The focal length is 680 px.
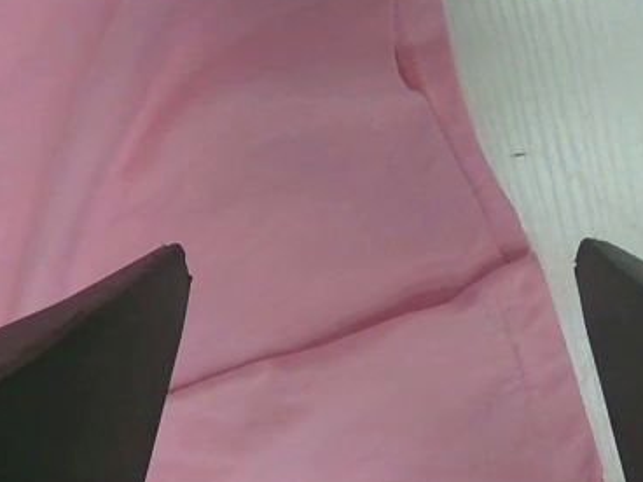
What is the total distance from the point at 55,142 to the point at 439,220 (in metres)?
0.15

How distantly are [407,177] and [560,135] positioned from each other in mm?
58

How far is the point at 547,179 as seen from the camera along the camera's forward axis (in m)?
0.24

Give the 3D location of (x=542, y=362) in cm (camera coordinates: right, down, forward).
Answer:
(9.2, 5.0, 27.6)

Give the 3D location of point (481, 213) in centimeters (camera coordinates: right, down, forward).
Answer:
(6.2, -1.1, 25.3)

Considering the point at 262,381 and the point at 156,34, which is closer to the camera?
the point at 156,34

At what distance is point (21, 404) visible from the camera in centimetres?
8.8

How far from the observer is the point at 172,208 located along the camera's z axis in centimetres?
26.9

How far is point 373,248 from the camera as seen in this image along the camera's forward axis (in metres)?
0.26

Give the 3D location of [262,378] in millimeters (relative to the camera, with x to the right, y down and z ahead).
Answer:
(-23, 57, 299)

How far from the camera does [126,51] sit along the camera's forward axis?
0.24m

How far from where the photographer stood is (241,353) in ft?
0.97

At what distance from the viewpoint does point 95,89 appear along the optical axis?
253 mm

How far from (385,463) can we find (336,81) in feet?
0.57

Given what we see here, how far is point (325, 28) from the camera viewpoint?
0.23 m

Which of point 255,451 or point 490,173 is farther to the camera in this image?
point 255,451

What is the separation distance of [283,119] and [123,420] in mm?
147

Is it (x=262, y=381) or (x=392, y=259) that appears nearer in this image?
(x=392, y=259)

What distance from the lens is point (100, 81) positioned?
251mm

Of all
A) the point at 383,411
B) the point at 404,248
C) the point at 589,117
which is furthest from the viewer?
the point at 383,411

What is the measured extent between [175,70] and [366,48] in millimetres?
69

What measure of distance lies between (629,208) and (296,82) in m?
0.13

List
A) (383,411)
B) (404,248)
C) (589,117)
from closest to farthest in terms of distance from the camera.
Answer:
(589,117), (404,248), (383,411)
